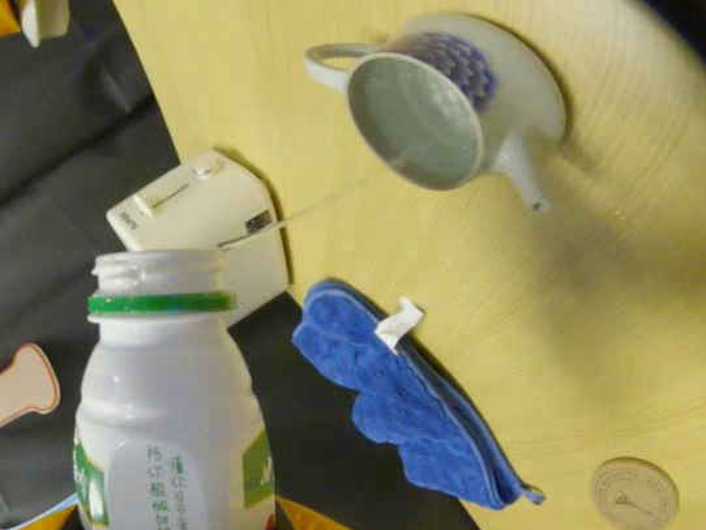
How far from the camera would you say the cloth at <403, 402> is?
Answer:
About 37.5cm
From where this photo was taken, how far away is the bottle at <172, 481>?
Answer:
About 7.3cm
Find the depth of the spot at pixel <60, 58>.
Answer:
About 46.1cm
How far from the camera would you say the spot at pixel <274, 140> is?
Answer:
About 34.7cm
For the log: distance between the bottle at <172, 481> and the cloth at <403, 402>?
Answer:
About 32.7cm
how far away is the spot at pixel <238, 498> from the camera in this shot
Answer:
About 8.2cm
